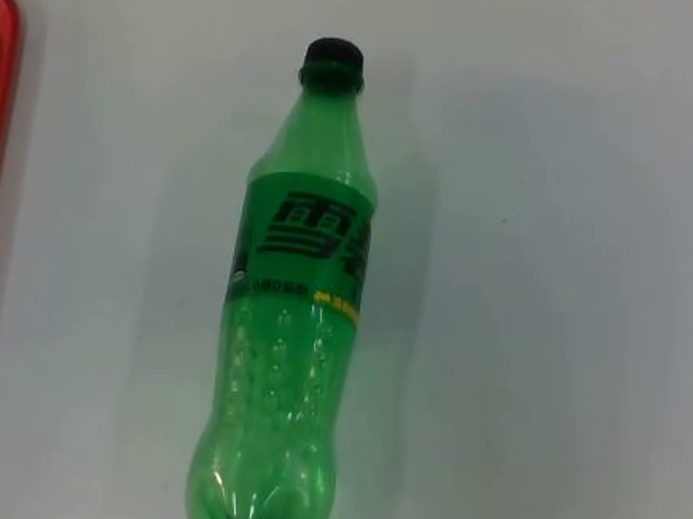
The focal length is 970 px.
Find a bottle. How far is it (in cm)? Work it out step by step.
Location: (263, 462)
Opposite edges: (230, 282), (358, 300)
Apparent size = √((358 - 230)² + (300 - 282)²) = 129 px
Physical size ≈ 5.6 cm
Depth = focal length · physical size / apparent size = 970 · 5.6 / 129 = 42.1 cm
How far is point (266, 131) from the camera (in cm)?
50.5
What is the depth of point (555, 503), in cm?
43.3
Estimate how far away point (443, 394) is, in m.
0.453
